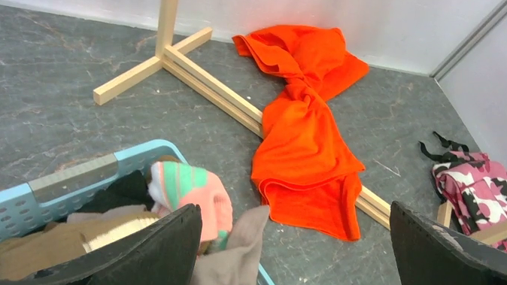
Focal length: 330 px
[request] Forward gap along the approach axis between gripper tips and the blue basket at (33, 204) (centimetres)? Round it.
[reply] 9 cm from the fingertips.
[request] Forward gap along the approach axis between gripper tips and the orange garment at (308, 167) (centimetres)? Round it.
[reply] 25 cm from the fingertips.
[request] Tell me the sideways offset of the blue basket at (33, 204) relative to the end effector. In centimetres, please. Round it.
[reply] Probably 26 cm left.
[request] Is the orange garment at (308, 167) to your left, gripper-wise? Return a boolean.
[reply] false
